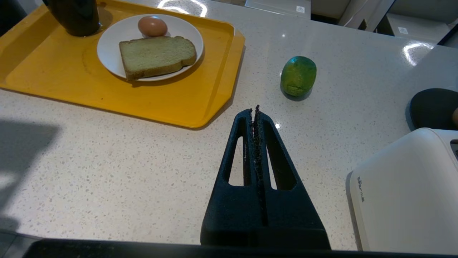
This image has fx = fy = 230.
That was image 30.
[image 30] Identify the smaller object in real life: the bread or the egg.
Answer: The egg.
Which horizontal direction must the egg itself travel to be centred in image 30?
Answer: Right.
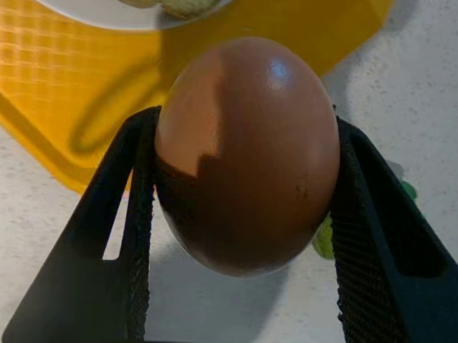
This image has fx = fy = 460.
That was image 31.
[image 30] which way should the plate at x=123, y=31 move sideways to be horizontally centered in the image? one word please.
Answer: Right.
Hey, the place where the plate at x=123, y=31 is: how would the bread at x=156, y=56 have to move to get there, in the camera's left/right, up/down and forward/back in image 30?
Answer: Left by 8.2cm, up by 6.4cm, forward by 4.2cm.
